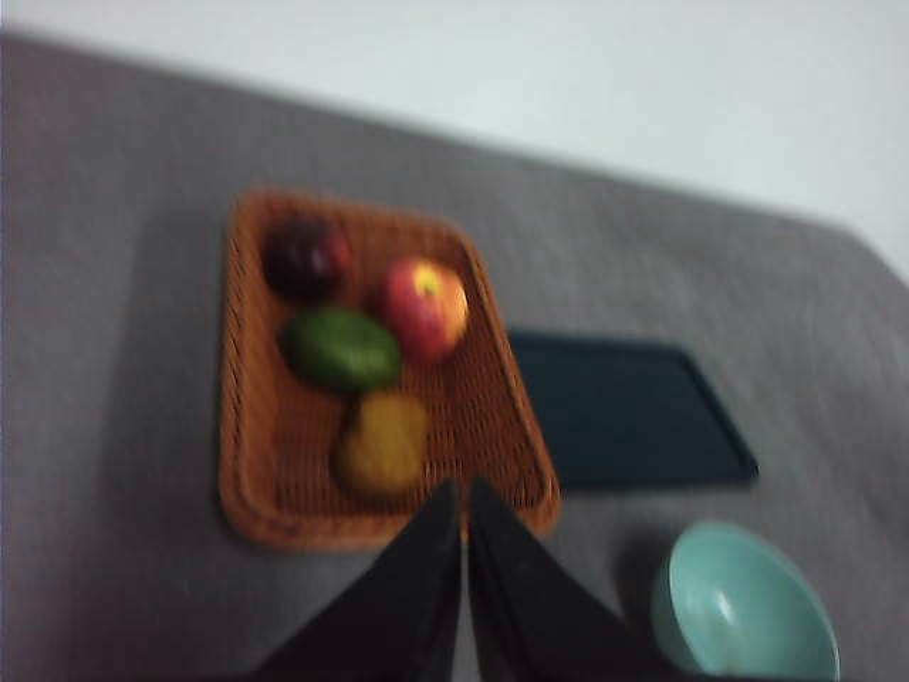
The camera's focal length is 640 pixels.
A grasp on the green fruit requires a jaw opening of about 0.08 meters.
In this photo, of the plate and the bowl, the more distant one is the plate.
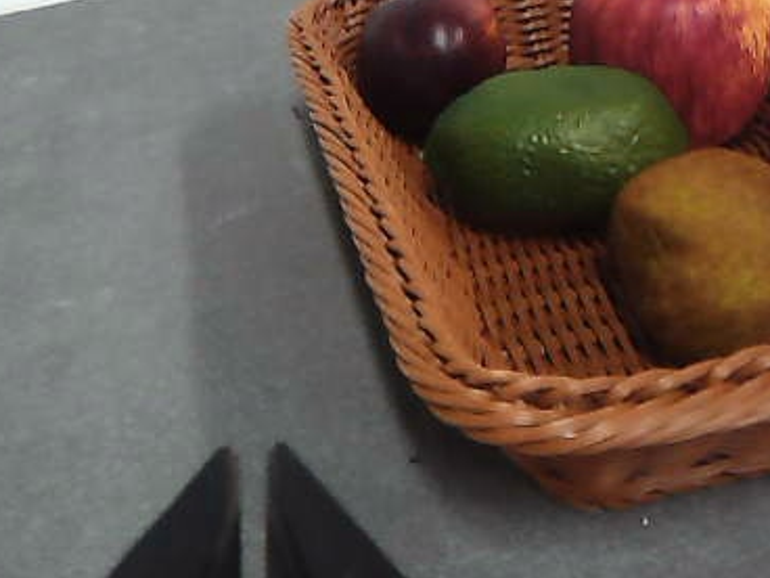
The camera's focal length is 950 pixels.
A grasp on the green avocado requires a jaw opening of about 0.06 meters.
In this photo, of the green avocado and the dark plum, the more distant one is the dark plum.
